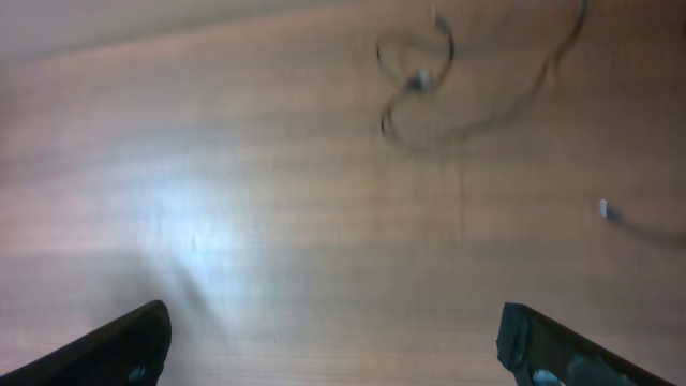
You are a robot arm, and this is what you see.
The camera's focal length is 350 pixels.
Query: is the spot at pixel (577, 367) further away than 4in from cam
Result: No.
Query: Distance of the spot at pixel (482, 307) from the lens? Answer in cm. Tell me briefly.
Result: The spot at pixel (482, 307) has a depth from the camera of 41cm.
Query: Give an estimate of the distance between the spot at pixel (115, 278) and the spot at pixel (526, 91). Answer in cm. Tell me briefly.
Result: Between the spot at pixel (115, 278) and the spot at pixel (526, 91), the distance is 64cm.
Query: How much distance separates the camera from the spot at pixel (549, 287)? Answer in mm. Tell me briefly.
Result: The spot at pixel (549, 287) has a depth from the camera of 397mm.
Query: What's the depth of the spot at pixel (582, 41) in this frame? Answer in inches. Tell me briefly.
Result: In camera coordinates, the spot at pixel (582, 41) has a depth of 18in.
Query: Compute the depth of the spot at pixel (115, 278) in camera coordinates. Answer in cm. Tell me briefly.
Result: The distance from the camera to the spot at pixel (115, 278) is 51cm.
